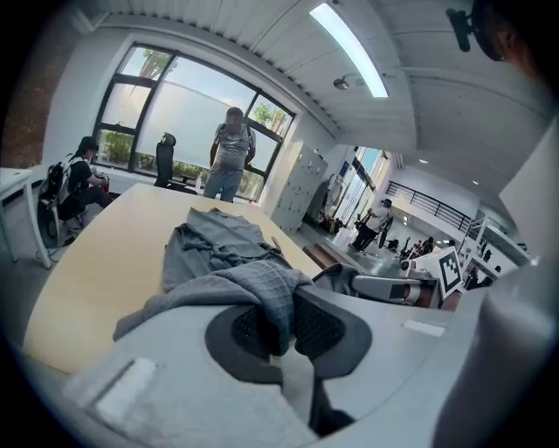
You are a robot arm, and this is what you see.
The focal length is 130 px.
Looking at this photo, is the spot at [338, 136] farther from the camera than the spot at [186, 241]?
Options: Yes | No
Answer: Yes
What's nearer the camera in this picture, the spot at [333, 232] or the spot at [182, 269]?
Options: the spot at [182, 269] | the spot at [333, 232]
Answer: the spot at [182, 269]
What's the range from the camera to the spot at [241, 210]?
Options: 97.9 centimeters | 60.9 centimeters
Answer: 97.9 centimeters
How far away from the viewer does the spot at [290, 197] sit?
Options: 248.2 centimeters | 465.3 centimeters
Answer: 248.2 centimeters
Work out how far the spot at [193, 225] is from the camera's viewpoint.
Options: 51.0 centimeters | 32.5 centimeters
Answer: 51.0 centimeters
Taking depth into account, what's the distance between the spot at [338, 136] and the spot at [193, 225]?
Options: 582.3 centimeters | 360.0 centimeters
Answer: 360.0 centimeters
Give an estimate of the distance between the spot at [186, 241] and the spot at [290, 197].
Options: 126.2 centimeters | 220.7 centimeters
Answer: 220.7 centimeters
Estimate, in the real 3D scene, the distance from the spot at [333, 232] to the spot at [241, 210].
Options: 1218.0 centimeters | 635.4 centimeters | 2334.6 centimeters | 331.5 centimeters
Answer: 331.5 centimeters
